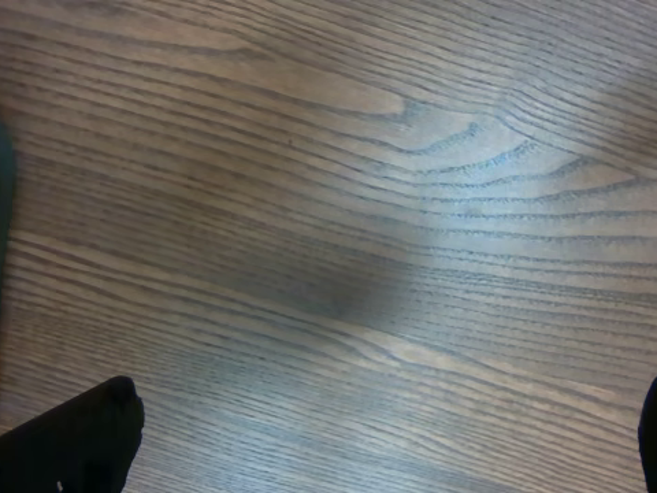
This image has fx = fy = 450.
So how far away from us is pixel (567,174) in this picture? 0.226 metres
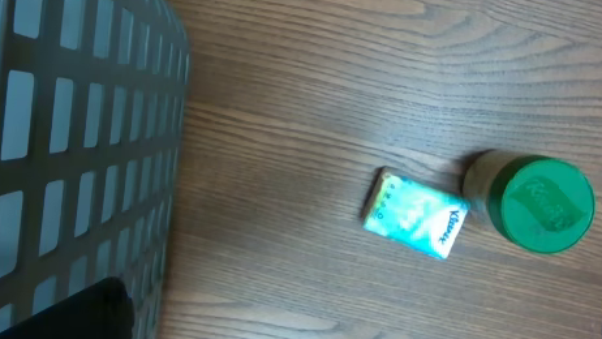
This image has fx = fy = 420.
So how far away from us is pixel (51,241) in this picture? 0.156 metres
